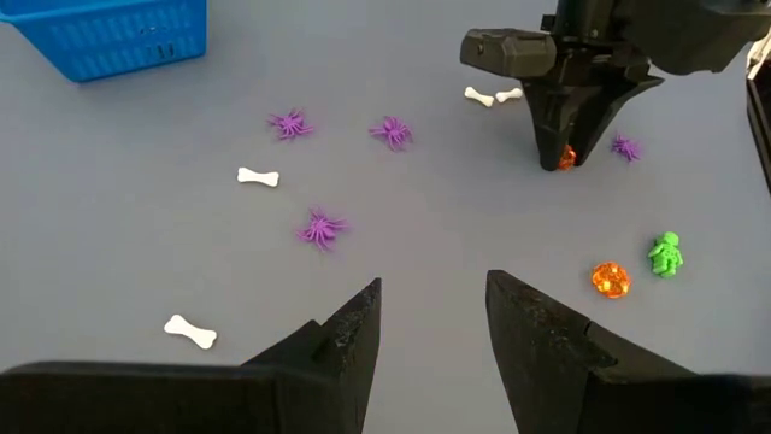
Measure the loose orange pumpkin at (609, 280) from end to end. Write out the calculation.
Physical size ≈ 2.5 cm
Endpoints: (592, 280), (630, 280)
Size in pixels = 630 - 592 = 38 px
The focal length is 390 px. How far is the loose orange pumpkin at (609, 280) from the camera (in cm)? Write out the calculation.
Depth = focal length × physical size / size in pixels = 390 × 2.5 / 38 = 25.7 cm
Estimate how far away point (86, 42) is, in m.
0.23
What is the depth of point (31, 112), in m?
0.24
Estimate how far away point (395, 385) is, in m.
0.21
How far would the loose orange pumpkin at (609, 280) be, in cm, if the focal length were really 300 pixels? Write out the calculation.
Depth = focal length × physical size / size in pixels = 300 × 2.5 / 38 = 19.7 cm
